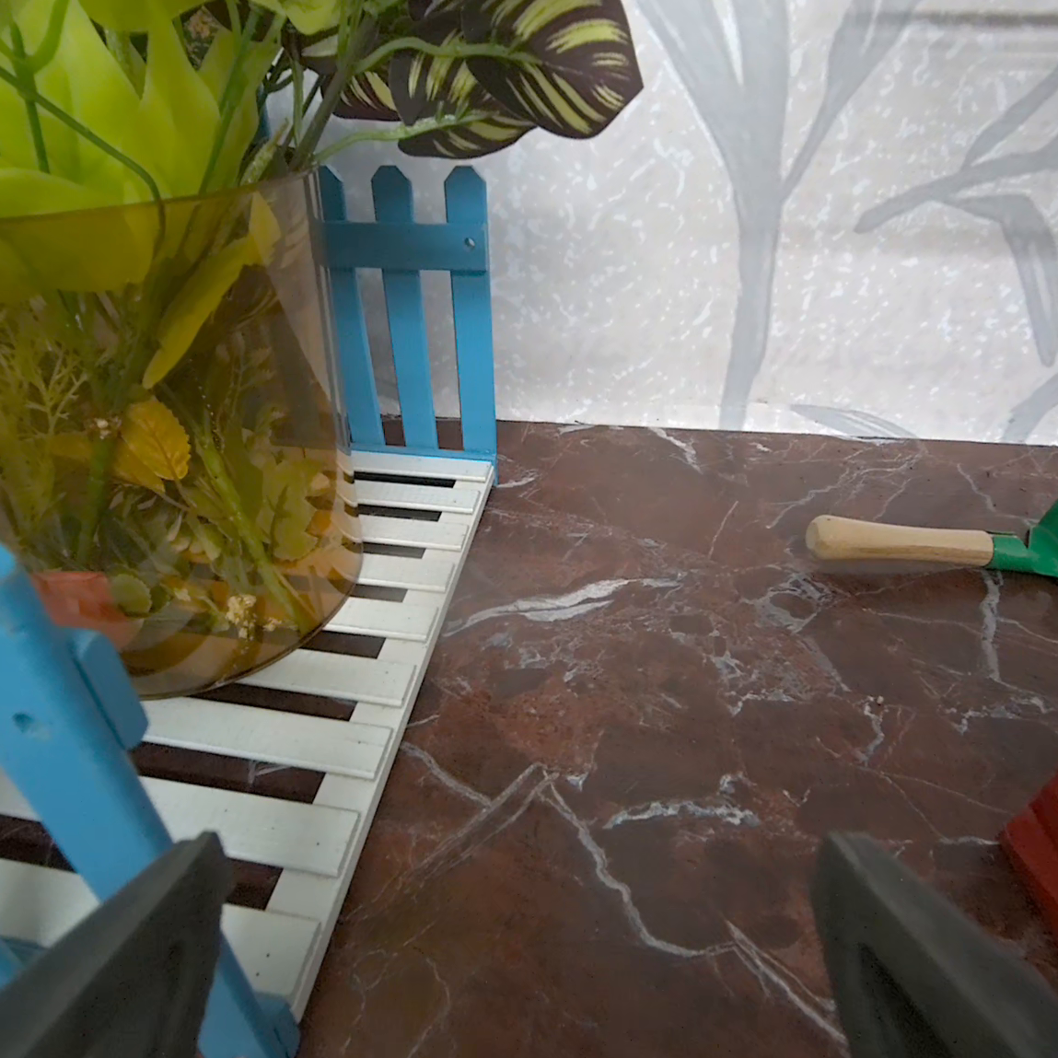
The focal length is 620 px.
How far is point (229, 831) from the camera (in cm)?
20.3
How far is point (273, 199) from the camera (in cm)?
19.4
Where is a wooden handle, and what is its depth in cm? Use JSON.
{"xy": [843, 538], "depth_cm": 31.2}
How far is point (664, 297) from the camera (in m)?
0.44
